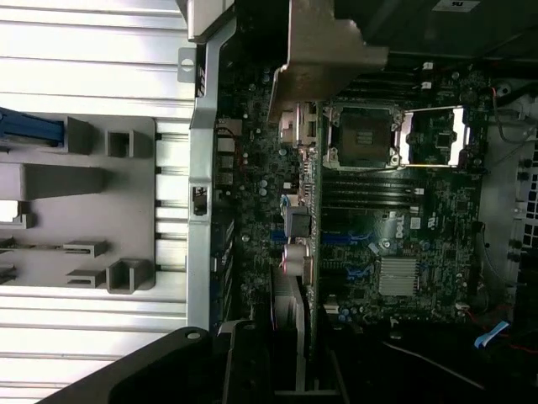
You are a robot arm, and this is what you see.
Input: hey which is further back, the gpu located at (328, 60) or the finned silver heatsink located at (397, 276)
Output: The finned silver heatsink.
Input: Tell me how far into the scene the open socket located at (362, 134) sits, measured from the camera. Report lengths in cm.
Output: Approximately 37.2 cm.
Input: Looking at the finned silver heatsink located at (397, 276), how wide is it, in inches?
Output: Approximately 1.7 in.
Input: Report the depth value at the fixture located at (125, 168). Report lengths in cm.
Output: Approximately 38.7 cm.
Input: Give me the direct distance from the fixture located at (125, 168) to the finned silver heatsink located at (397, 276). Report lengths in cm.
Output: Approximately 34.3 cm.
